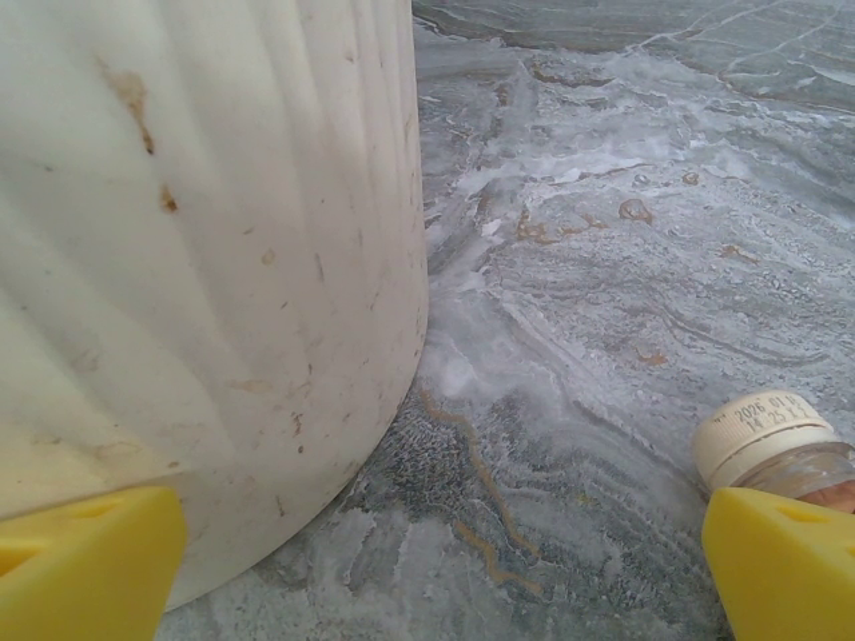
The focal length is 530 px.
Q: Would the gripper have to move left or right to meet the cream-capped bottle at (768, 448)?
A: right
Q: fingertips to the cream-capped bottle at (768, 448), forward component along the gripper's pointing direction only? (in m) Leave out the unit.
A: 0.031
